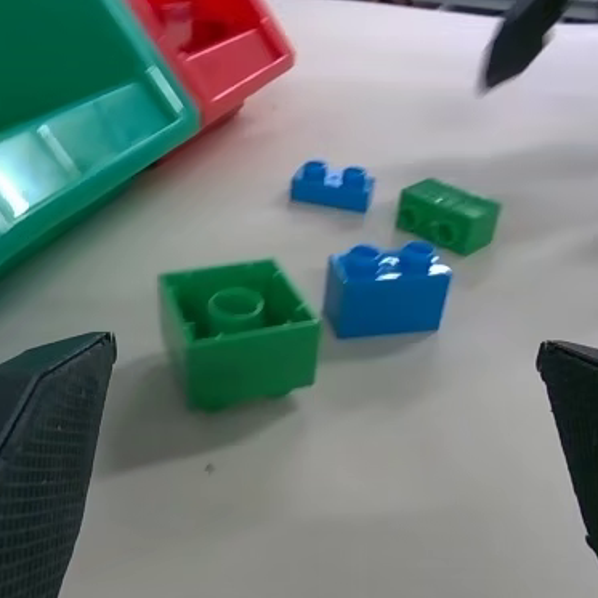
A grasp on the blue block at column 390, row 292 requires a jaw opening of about 23 mm.
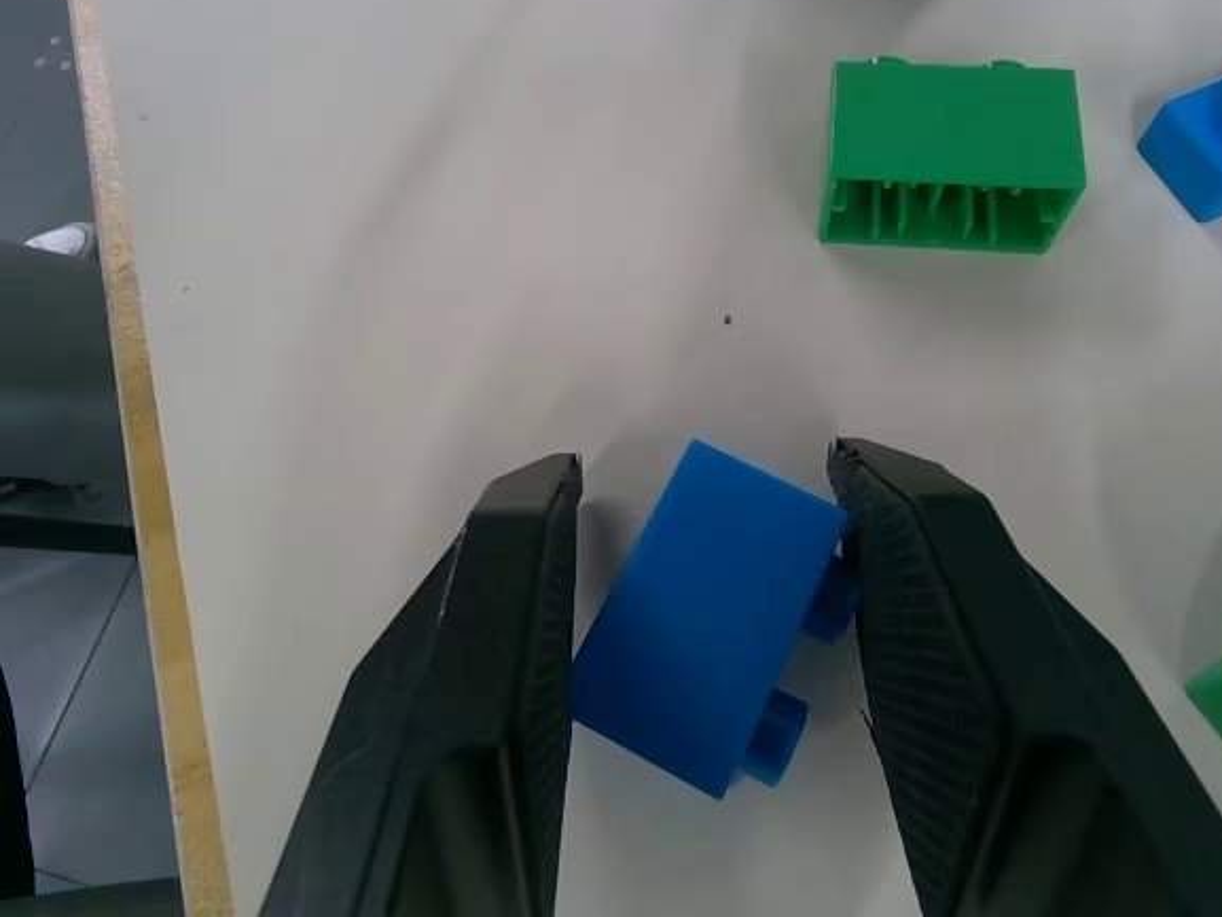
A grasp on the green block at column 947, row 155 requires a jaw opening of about 32 mm.
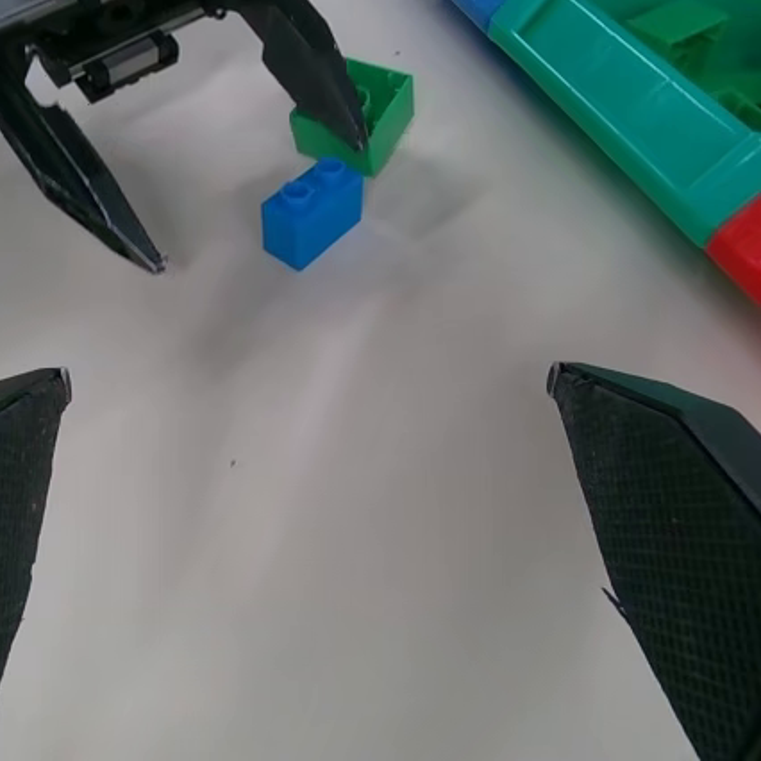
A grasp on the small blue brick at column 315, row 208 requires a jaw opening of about 37 mm.
